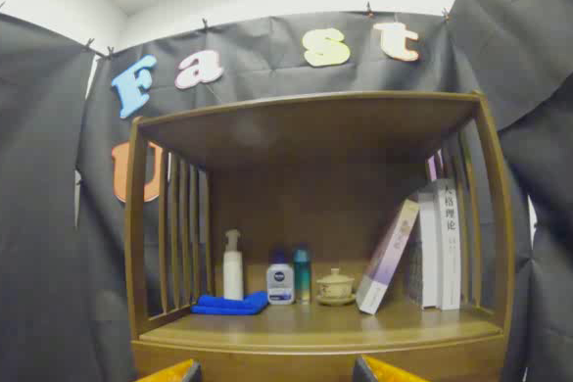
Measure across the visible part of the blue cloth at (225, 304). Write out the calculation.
Real size ≈ 14.7 cm
Opposite edges: (192, 307), (266, 302)
Apparent size = √((266 − 192)² + (307 − 302)²) = 74 px
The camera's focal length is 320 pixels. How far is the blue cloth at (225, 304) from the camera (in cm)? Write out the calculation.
Depth = focal length × real size ÷ apparent size = 320 × 14.7 ÷ 74 = 63.6 cm
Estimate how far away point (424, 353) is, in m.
0.342
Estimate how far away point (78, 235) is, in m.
1.075
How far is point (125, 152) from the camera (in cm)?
112.2
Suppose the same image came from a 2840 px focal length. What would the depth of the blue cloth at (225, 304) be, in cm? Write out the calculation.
Depth = focal length × real size ÷ apparent size = 2840 × 14.7 ÷ 74 = 564.2 cm
